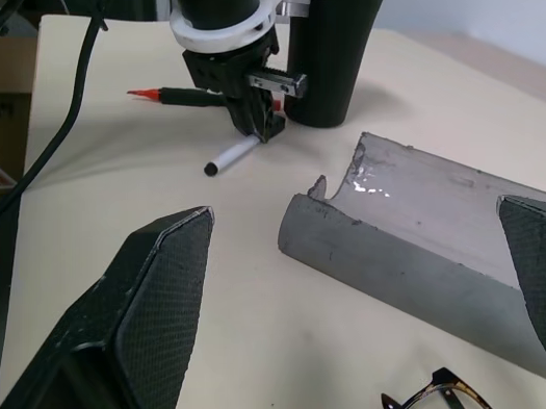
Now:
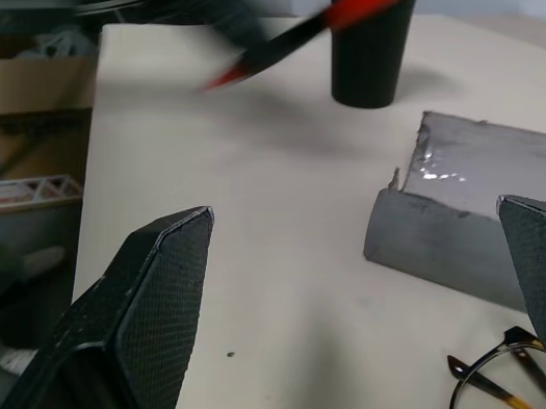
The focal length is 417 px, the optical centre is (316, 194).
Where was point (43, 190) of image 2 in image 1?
out of view
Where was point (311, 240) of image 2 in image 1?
[247, 255]
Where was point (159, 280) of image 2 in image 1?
on the gripper
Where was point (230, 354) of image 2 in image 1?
hidden
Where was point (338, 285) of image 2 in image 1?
[271, 301]
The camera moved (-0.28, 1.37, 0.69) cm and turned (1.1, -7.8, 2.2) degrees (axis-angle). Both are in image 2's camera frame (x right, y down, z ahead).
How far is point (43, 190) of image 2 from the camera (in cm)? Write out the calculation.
In image 1: out of view, so can't triangulate
Estimated depth ~ 125.2 cm
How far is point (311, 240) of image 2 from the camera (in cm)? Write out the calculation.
In image 1: (247, 255)
Lens distortion: small
Corrected for the turn = (247, 255) rotated by (-1.1, 7.8, -2.2) degrees = (307, 264)
Shift in y = 264 - 240 = 24 px
Pixels from centre = 264 - 194 = 70 px
Depth = (focal length * move down - pixels from centre * move ahead) / shift = (417 * 1.37 - 70 * 0.69) / 24 = (571.29 - 48.3) / 24 = 522.99 / 24 = 21.8 cm
